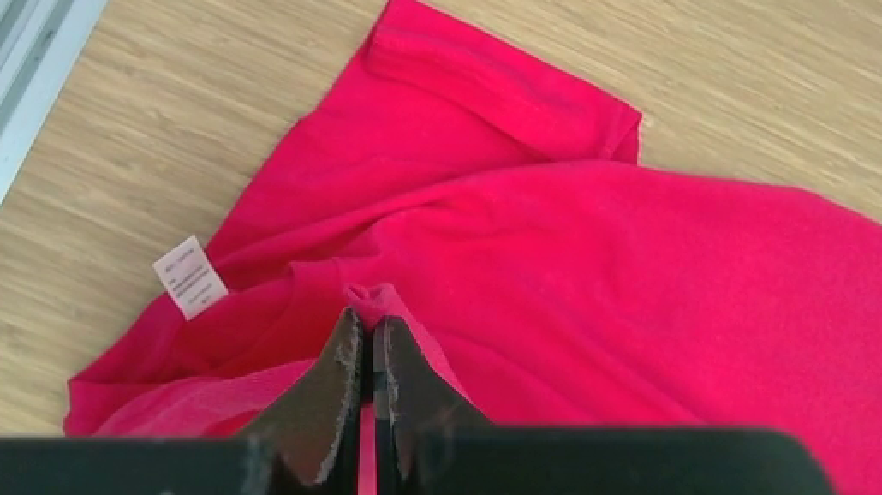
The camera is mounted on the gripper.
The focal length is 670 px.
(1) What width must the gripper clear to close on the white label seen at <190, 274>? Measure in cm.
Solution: 2.5
